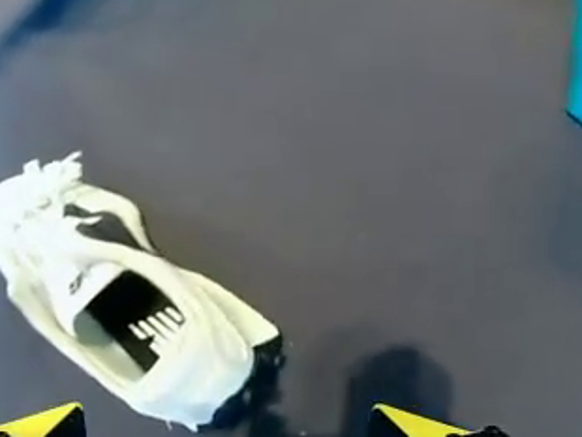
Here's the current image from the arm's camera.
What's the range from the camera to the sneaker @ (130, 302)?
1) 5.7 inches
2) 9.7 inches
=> 2) 9.7 inches
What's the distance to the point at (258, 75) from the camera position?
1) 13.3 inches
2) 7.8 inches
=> 1) 13.3 inches
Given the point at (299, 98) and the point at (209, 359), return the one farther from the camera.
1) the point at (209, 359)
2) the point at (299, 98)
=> 2) the point at (299, 98)
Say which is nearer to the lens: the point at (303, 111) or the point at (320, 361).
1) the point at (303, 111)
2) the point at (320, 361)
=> 2) the point at (320, 361)
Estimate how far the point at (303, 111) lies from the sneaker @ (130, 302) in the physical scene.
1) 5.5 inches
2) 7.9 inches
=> 2) 7.9 inches
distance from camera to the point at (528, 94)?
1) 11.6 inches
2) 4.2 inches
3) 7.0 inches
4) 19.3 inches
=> 1) 11.6 inches
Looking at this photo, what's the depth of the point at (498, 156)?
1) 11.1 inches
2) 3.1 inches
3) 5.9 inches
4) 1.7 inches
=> 1) 11.1 inches
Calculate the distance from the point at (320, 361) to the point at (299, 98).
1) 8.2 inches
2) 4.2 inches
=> 1) 8.2 inches
